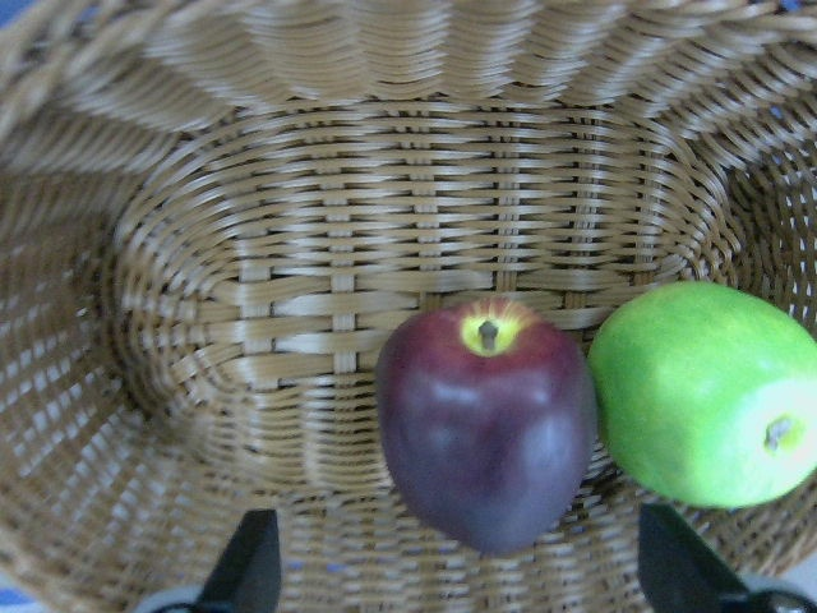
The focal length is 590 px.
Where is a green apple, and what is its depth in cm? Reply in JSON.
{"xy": [710, 388], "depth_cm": 19.5}
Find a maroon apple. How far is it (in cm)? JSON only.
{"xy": [484, 428], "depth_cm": 18.3}
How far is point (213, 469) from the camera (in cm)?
24.7
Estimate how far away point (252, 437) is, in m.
0.244
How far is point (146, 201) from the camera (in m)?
0.211
